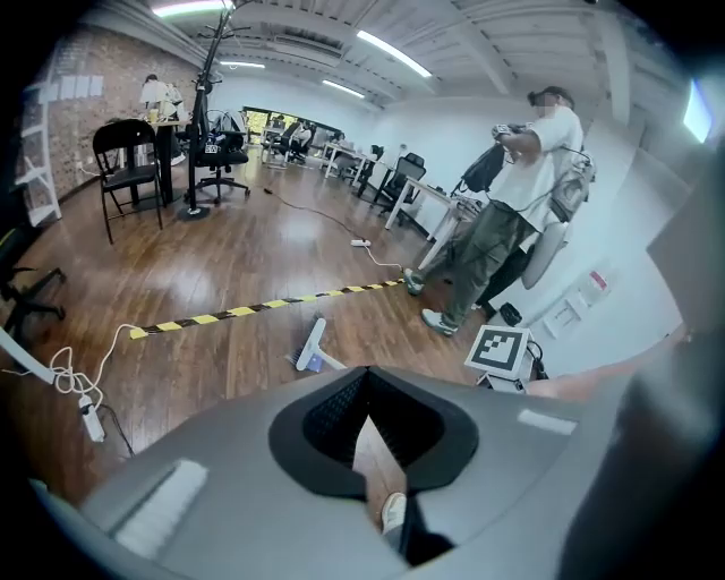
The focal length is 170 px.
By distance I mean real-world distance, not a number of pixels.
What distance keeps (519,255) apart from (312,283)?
1.676 metres

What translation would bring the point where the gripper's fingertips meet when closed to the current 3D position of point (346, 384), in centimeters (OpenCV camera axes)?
(-1.7, -0.1, -2.8)

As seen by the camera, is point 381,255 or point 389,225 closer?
point 381,255

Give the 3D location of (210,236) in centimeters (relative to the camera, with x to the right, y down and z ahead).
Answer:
(-108.5, -34.5, 94.9)

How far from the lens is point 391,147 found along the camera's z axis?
11.733ft

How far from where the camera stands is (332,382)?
8.4cm

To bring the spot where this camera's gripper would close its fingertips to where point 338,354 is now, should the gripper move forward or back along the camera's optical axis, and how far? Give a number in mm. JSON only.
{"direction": "forward", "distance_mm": 668}

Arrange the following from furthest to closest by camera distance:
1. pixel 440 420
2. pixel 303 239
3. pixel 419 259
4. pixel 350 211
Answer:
pixel 350 211, pixel 419 259, pixel 303 239, pixel 440 420

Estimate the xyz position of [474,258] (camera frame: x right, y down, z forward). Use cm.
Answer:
(69.5, -16.4, 96.3)

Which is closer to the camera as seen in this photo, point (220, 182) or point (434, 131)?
point (220, 182)

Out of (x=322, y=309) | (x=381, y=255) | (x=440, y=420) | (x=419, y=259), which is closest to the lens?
(x=440, y=420)

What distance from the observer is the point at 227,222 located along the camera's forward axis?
1.121 metres

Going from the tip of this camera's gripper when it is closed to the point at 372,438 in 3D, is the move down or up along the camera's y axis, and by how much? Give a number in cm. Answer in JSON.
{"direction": "down", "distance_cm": 56.3}

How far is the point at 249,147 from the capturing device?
3675 millimetres

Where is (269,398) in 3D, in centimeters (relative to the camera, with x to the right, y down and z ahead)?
(-4.4, 5.2, 6.5)

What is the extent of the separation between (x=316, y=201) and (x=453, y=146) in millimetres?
2460

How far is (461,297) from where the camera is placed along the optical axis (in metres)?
1.056

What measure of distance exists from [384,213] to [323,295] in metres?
2.359

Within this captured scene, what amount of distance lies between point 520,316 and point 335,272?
72.31 inches

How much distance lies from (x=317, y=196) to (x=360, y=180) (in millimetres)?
1963

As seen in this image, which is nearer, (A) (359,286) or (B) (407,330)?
(B) (407,330)

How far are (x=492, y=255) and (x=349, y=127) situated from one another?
19.870 feet

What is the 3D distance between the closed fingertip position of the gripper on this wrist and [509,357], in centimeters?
16.2

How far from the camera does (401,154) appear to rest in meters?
2.578

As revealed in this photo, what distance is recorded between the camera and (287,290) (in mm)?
921

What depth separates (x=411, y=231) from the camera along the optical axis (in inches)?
107.63

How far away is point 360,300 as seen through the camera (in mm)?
1102
